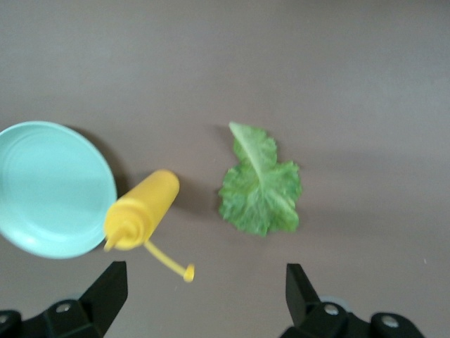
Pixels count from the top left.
The forward distance from the fingertips along the approach axis to the yellow squeeze bottle at (133, 217) is 0.086 meters.
For the fingers to line up with the yellow squeeze bottle at (133, 217), the hand should shift 0.073 meters left.
Along its own axes, the gripper should go toward the leaf at (260, 191) by 0.058 meters right and 0.007 meters up.
The approach depth from the fingertips to the leaf at (260, 191) is about 0.205 meters.
